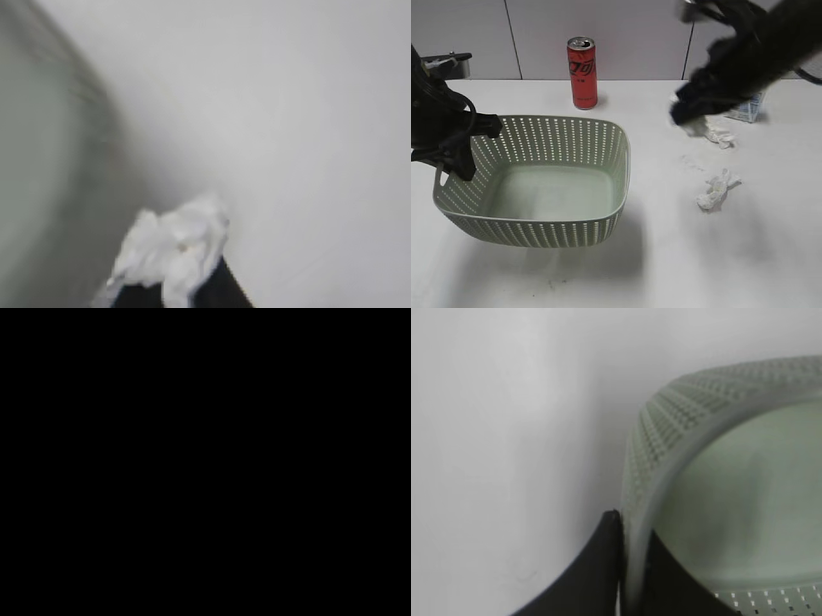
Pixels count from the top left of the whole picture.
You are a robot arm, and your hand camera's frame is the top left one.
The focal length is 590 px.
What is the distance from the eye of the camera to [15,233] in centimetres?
30.5

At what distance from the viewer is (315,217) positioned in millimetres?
281

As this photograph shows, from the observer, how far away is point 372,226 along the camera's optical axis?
0.908 ft

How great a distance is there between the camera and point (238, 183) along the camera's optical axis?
289 mm

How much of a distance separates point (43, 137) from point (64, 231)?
50 mm

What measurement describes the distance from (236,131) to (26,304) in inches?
5.46

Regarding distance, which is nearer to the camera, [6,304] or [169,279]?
[169,279]

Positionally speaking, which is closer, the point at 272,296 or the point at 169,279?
the point at 169,279

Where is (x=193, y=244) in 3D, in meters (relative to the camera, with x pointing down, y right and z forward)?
(0.017, -0.002, 0.110)

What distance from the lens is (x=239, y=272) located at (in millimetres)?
285

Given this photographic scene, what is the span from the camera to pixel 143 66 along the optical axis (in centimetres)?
30.2

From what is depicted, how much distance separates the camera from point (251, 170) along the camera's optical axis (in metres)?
0.289

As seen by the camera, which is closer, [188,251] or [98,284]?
[188,251]

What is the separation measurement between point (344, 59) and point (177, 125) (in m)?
0.085

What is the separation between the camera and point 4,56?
1.037 ft

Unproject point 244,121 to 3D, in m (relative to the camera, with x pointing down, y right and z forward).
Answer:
(-0.016, 0.019, 0.291)

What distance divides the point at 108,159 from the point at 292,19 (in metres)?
0.114

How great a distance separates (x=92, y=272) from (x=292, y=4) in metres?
0.164

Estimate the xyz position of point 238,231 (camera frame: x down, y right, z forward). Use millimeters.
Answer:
(37, 16, 287)

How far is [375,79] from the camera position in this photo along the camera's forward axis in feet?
0.925

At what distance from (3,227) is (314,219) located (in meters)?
0.159
